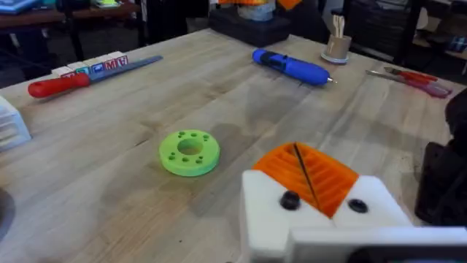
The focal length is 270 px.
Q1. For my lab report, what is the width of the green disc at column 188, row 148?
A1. 86 mm

